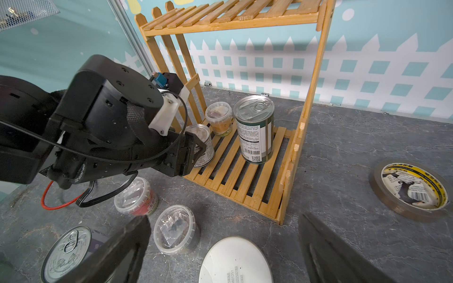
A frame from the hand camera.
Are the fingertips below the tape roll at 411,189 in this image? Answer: yes
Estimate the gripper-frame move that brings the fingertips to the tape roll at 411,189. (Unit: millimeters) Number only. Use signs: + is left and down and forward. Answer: [-321, 108, 146]
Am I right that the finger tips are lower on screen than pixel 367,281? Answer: no
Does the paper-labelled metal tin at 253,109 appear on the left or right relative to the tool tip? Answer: right
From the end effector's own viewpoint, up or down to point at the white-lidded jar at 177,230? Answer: down
